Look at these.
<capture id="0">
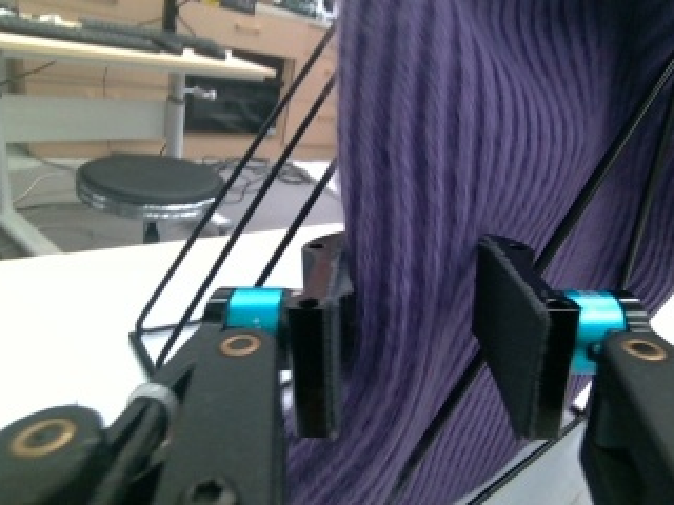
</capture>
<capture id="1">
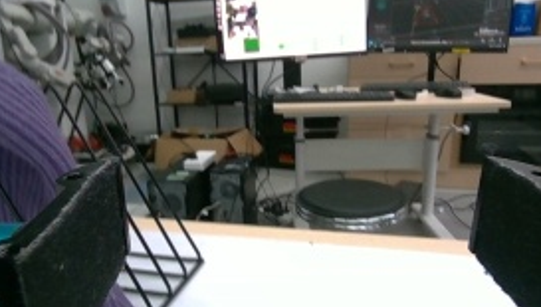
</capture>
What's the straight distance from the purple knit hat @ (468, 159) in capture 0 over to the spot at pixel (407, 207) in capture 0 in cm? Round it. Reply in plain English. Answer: The distance of the purple knit hat @ (468, 159) in capture 0 from the spot at pixel (407, 207) in capture 0 is about 3 centimetres.
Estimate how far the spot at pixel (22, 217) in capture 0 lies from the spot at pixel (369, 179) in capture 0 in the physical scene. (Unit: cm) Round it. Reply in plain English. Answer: A string stretched from the spot at pixel (369, 179) in capture 0 to the spot at pixel (22, 217) in capture 0 would measure 181 centimetres.
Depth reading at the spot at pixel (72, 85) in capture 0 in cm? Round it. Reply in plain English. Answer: The camera depth at the spot at pixel (72, 85) in capture 0 is 206 centimetres.
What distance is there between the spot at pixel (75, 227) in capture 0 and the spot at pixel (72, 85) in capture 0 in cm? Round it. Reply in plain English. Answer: The Euclidean distance from the spot at pixel (75, 227) in capture 0 to the spot at pixel (72, 85) in capture 0 measures 77 centimetres.
